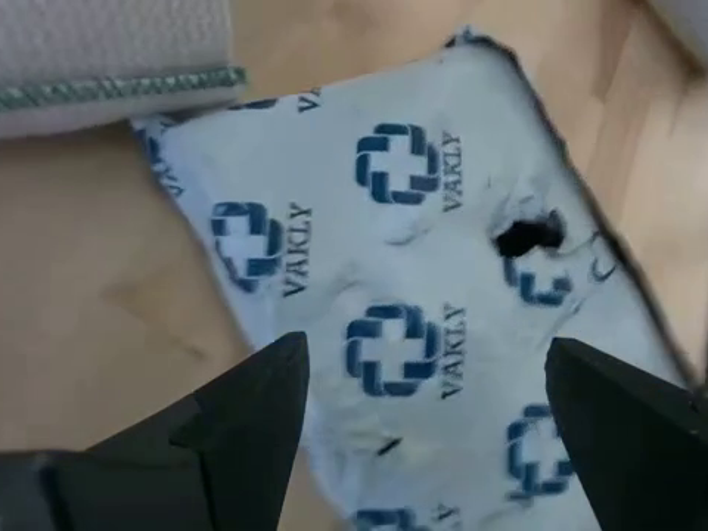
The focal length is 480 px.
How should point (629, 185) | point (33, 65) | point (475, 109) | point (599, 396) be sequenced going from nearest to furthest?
point (599, 396), point (33, 65), point (475, 109), point (629, 185)

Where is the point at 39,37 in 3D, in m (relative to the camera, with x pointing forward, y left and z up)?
(0.109, 0.069, 0.050)

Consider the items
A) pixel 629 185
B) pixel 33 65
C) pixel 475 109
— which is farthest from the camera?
pixel 629 185

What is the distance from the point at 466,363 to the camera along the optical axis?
0.406 ft

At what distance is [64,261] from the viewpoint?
13.5cm

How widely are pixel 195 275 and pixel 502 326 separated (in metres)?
0.091

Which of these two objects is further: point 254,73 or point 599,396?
point 254,73

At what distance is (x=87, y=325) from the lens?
133 millimetres

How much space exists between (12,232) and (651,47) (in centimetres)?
33.3

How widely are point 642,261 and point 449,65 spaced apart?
150 mm

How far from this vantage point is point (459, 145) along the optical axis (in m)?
0.139

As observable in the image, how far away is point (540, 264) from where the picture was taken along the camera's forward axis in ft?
0.443

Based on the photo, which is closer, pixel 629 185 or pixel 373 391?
pixel 373 391

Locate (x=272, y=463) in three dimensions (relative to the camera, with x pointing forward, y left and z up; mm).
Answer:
(82, 14, -34)

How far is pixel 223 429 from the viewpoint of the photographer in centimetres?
6.4

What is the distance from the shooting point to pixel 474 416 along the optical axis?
121 millimetres

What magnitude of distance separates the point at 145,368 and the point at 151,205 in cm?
4.8

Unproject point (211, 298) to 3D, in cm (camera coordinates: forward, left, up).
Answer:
(14.7, 4.3, -1.0)

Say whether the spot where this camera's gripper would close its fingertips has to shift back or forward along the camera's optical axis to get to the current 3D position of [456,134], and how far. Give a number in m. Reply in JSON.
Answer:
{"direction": "forward", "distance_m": 0.031}

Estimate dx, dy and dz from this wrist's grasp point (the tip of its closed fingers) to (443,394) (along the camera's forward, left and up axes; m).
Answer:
(0.013, -0.006, -0.013)

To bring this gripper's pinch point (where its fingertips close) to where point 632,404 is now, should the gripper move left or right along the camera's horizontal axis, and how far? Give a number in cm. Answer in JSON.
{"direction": "right", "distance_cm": 2.6}

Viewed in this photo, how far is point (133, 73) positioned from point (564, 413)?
0.418ft

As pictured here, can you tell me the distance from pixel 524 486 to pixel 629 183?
0.598 feet

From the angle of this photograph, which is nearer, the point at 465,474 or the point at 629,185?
the point at 465,474

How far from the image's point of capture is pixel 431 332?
124 millimetres

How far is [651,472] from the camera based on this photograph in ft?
0.220

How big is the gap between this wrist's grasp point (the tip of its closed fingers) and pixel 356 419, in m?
0.026
